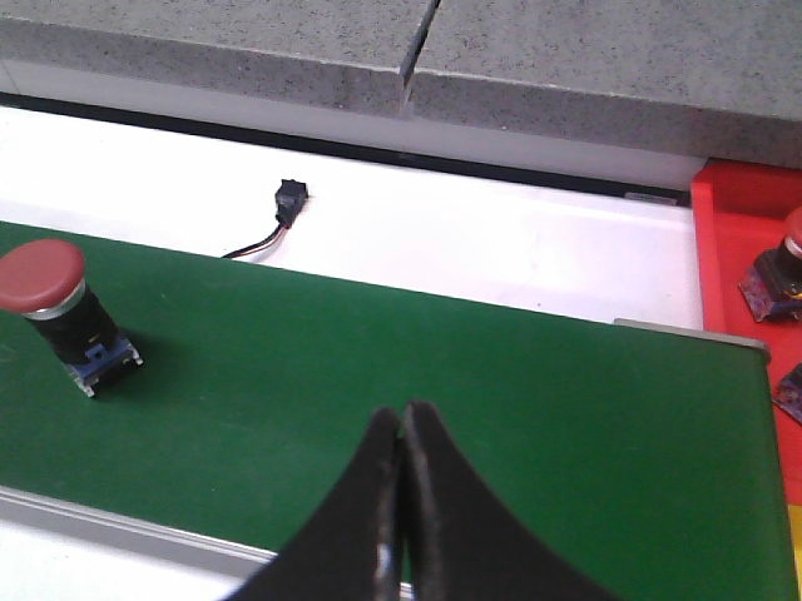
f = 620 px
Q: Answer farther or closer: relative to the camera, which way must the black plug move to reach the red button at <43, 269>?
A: closer
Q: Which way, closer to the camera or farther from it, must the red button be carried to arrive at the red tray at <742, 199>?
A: farther
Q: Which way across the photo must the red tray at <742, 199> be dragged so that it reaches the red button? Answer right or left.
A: left
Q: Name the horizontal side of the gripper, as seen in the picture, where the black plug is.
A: left
